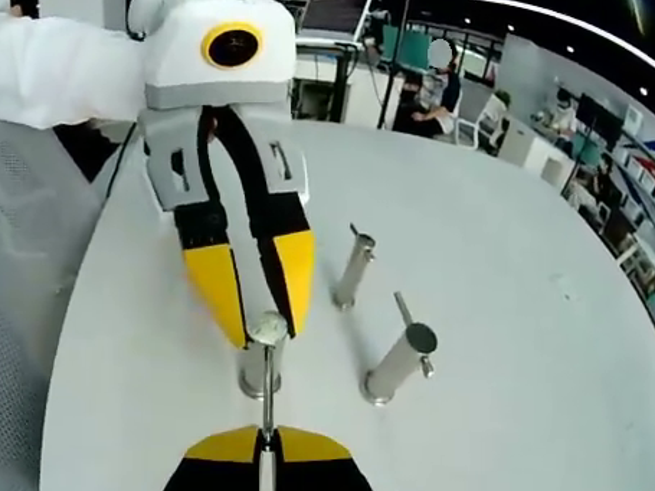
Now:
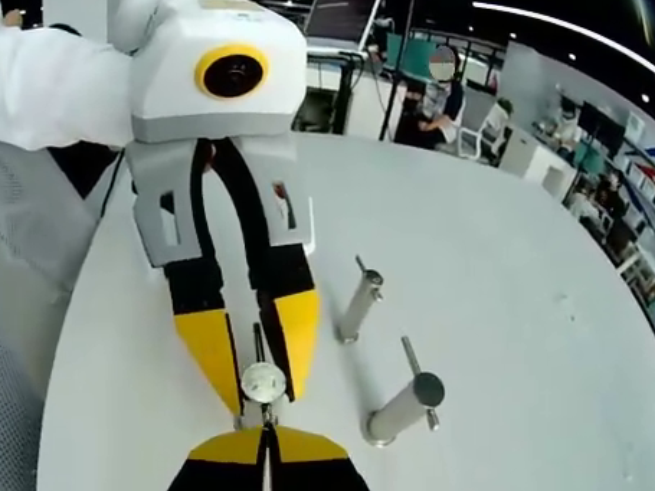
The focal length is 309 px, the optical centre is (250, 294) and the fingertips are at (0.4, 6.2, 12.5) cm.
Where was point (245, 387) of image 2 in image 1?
[249, 329]
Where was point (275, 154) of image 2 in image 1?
[271, 118]
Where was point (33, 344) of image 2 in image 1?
[38, 329]
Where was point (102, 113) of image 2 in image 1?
[114, 89]
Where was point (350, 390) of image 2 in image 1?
[348, 354]
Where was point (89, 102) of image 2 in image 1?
[102, 80]
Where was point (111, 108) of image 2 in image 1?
[123, 84]
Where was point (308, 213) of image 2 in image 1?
[302, 168]
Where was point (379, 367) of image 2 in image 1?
[374, 328]
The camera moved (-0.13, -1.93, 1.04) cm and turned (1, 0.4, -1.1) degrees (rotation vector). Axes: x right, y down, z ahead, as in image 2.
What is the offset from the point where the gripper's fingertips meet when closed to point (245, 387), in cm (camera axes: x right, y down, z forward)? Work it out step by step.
Match in image 1: (249, 329)
Lens distortion: small
With the camera's turn undone = (249, 329) rotated by (-1, -0.4, 1.1) degrees = (246, 334)
Shift in y = 334 - 387 = -53 px
Pixels from centre = 334 - 294 = 40 px
Depth = (focal length · move down - pixels from centre · move ahead) / shift = (309 · (-1.93) - 40 · 1.04) / (-53) = (-596.37 - 41.6) / (-53) = -637.97 / (-53) = 12.0 cm
Right of the camera = (x - centre x) · depth / focal length = (245 - 250) · 12.0 / 309 = -0.2 cm
Down from the camera = (y - centre y) · depth / focal length = (387 - 294) · 12.0 / 309 = 3.6 cm
From the fingertips = (right, down, depth) - fingertips = (-0.2, 3.6, 12.0) - (0.4, 6.2, 12.5) = (-0.6, -2.6, -0.5) cm
Would closing now pinch that exact spot? no
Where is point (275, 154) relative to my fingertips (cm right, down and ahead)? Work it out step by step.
Match in image 1: (271, 118)
Lens distortion: too large to triangulate
Depth ≈ 14.1 cm
Right of the camera ≈ 1.2 cm
Down from the camera ≈ -6.9 cm
From the fingertips = (right, down, depth) - fingertips = (1.2, -6.9, 14.1) - (0.4, 6.2, 12.5) = (0.8, -13.1, 1.6) cm
Would closing now pinch that exact spot? no
